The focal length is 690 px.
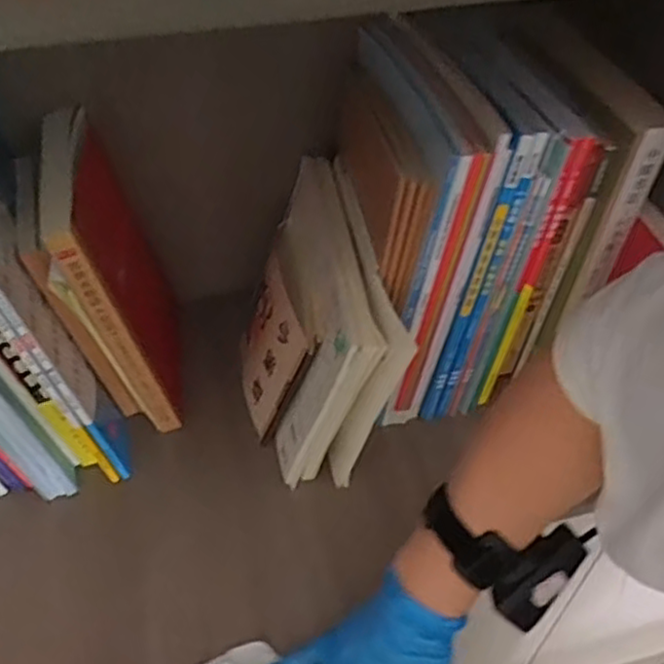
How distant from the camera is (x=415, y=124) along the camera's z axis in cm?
50.0

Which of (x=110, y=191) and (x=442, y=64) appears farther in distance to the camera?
(x=110, y=191)

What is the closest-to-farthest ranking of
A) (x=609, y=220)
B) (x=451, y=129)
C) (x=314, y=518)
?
(x=451, y=129)
(x=609, y=220)
(x=314, y=518)

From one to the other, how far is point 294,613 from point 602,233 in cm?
37.6

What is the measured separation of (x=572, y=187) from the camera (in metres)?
0.490

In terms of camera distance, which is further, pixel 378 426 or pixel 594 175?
pixel 378 426

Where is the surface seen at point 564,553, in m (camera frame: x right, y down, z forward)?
(0.144, 0.137, 0.430)

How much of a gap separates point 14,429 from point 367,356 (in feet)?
0.877

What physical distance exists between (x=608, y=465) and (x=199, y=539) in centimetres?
34.6

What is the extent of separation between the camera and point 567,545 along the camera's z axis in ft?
1.426

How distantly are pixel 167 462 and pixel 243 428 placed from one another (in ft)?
0.241

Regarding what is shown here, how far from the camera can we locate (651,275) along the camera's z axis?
1.048 ft

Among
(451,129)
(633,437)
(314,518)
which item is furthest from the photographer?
(314,518)

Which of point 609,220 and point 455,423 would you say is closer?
point 609,220

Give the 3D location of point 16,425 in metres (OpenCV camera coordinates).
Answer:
(-0.233, 0.069, 0.512)

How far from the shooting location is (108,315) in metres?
0.518

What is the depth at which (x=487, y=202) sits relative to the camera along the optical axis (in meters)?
0.473

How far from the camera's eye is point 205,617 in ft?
1.707

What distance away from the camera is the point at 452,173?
45.1cm

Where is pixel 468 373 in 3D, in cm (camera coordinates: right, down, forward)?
(11.8, 3.6, 60.0)

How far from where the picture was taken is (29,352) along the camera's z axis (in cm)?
46.5

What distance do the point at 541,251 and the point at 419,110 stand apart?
14.1 cm

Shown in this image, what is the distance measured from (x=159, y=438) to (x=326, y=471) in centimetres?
15.6
